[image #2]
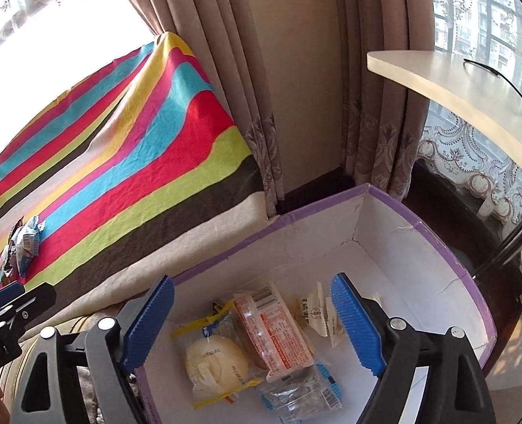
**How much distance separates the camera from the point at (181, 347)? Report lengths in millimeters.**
Approximately 232 millimetres.

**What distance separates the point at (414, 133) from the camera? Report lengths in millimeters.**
Around 524 millimetres.

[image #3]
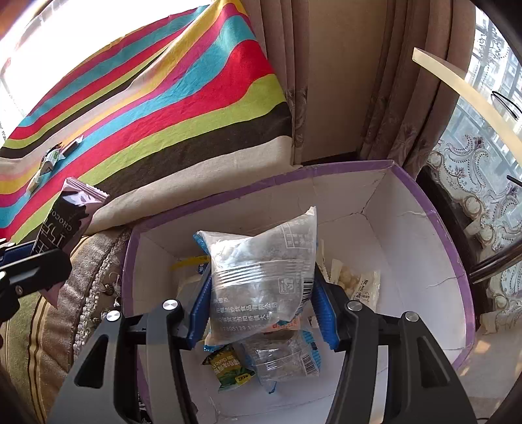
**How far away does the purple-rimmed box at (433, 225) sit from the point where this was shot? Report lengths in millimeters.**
It's about 158 millimetres away.

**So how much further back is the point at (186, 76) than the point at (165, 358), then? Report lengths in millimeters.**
Around 204 millimetres, I think.

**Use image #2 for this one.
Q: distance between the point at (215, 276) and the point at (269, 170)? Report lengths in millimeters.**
Approximately 565 millimetres.

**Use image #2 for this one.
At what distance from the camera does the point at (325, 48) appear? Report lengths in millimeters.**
Close to 563 millimetres.

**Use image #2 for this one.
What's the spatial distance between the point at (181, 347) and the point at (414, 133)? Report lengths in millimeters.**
About 730 millimetres.

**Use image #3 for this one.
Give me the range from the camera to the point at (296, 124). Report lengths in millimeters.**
About 625 millimetres from the camera.

